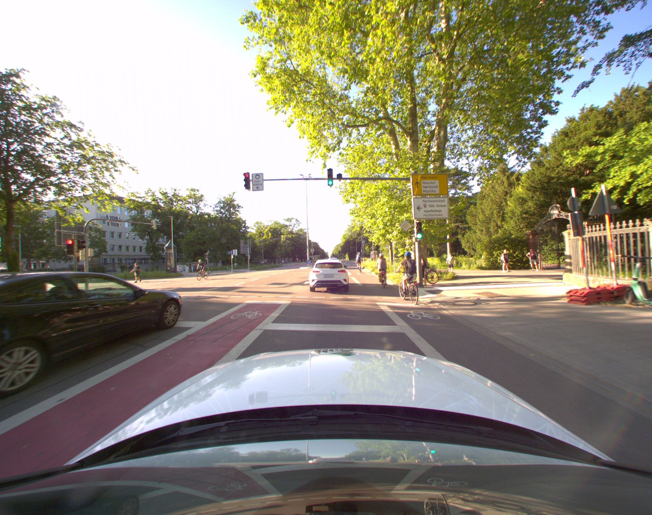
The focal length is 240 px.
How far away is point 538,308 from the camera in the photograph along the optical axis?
20.4 feet

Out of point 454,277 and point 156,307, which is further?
point 454,277

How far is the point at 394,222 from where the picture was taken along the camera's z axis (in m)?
14.3

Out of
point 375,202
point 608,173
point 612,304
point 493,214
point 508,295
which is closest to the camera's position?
point 612,304

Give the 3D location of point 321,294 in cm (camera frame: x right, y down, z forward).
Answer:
(-37, 162, 1043)

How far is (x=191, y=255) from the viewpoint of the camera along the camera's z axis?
4854 cm

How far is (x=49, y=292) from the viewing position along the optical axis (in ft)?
12.0

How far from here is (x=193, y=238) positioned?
48882 millimetres

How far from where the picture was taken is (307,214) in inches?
1490

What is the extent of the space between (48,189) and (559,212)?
29705 millimetres

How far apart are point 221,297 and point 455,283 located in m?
11.0

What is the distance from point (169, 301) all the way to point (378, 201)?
37.3 ft

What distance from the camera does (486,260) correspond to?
74.1 feet

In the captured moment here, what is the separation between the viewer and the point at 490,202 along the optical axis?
40.6 m

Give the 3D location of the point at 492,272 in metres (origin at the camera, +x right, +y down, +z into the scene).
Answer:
(11.67, 1.15, 17.61)

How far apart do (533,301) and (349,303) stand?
533 cm

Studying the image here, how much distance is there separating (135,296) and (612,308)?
10349 millimetres

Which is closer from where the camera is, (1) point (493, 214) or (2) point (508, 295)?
(2) point (508, 295)

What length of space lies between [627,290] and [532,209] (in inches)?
963

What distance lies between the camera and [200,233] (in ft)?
164

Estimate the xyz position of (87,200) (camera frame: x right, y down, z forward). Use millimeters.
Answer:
(-12148, -2728, 12174)

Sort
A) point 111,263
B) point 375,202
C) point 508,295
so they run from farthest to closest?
point 111,263 → point 375,202 → point 508,295

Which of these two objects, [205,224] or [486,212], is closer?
[486,212]
